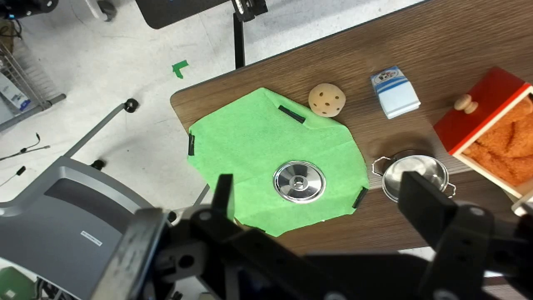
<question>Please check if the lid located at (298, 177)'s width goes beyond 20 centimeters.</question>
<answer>no</answer>
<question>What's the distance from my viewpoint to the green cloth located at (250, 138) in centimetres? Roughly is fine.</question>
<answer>55</answer>
